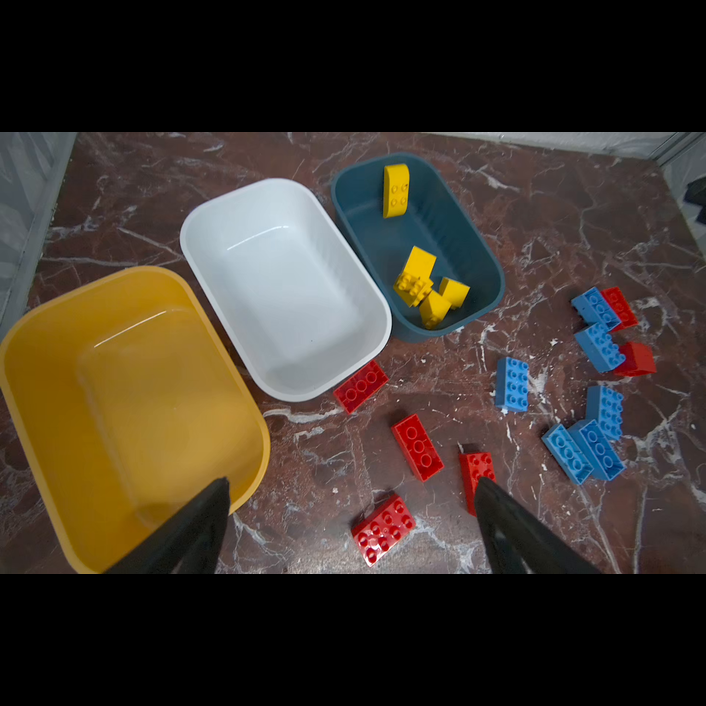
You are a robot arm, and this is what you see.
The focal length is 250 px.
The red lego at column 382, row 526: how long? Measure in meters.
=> 0.063m.
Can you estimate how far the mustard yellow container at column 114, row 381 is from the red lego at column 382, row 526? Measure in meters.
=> 0.331m.
